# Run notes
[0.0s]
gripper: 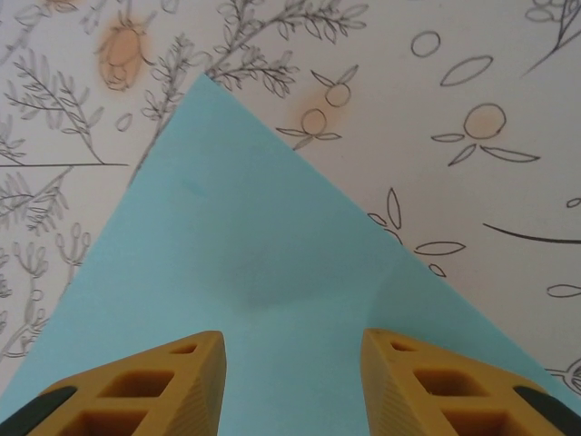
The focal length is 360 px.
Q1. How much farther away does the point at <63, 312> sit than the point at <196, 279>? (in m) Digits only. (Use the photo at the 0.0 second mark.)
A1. 0.021

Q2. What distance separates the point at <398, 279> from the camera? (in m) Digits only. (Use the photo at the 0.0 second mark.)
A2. 0.091

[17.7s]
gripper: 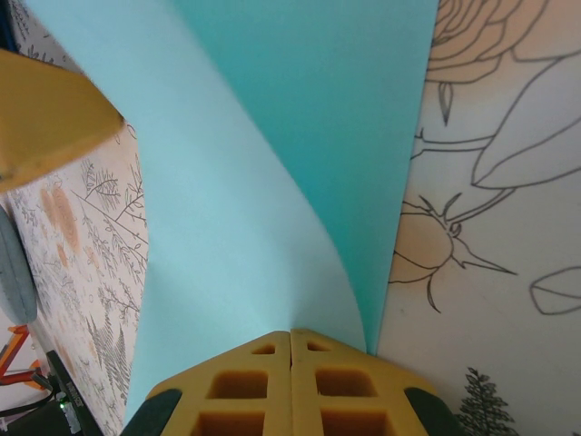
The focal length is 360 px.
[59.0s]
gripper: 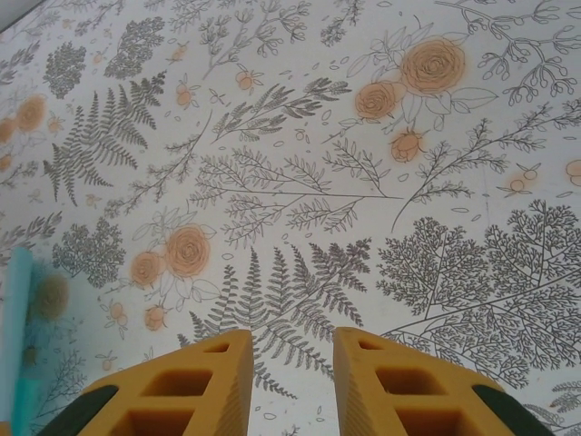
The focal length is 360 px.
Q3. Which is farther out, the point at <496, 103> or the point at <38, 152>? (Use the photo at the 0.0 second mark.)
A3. point at <38, 152>

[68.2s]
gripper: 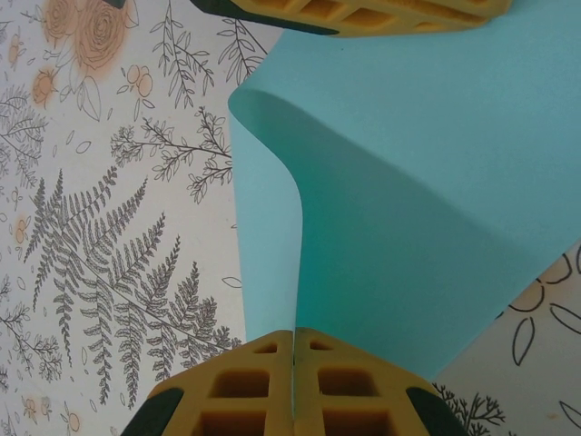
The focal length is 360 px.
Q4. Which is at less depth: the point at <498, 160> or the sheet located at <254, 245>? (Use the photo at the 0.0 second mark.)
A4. point at <498, 160>

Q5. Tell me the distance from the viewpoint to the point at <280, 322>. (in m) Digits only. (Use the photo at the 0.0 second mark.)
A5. 0.104

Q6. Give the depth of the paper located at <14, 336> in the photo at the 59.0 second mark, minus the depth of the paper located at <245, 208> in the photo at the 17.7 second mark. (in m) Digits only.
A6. 0.181

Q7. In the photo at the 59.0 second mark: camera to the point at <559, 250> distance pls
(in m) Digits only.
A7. 0.191

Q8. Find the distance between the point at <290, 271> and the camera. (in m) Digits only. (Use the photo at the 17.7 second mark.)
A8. 0.083

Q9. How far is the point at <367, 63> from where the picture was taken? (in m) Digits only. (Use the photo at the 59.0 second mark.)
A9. 0.248

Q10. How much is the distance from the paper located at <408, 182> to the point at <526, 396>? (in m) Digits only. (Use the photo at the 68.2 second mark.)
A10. 0.055

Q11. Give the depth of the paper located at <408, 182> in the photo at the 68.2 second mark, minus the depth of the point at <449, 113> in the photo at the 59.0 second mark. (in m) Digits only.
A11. -0.132

